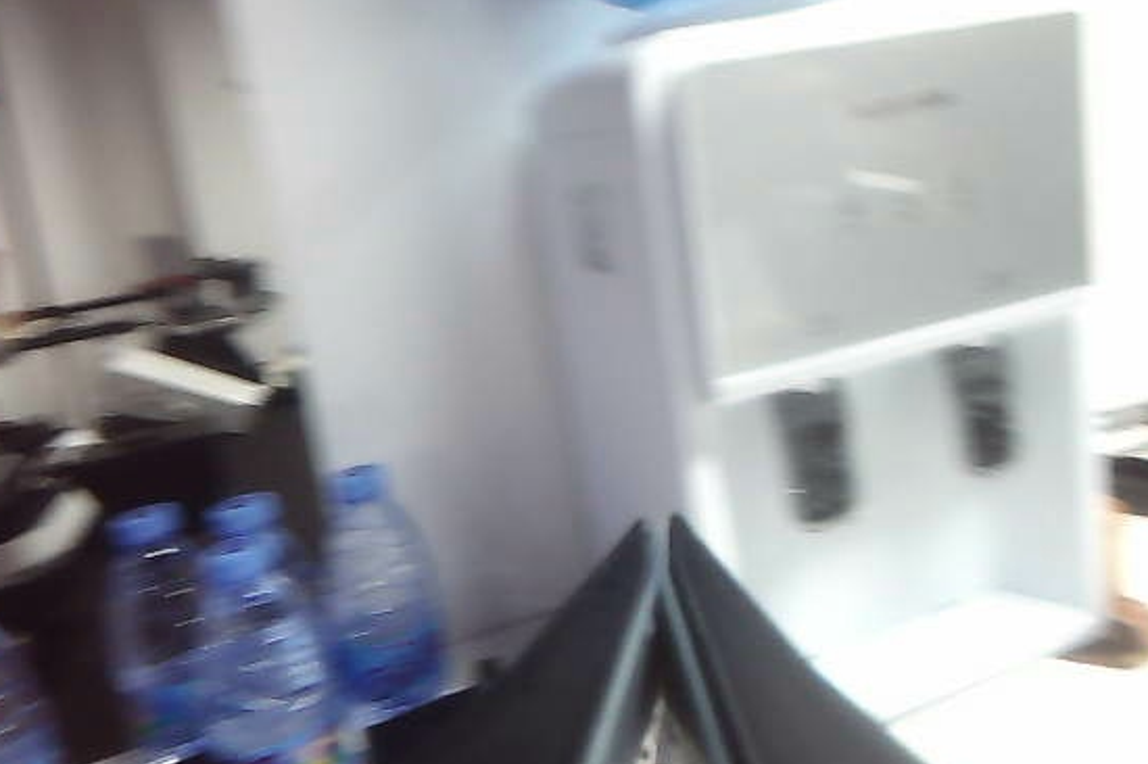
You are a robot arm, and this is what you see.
The bottle at (x=385, y=625) is approximately 72 millimeters in width.
The depth of the bottle at (x=385, y=625) is 624 millimeters.
In the real world, the longest dimension of the bottle at (x=385, y=625) is about 165 millimeters.
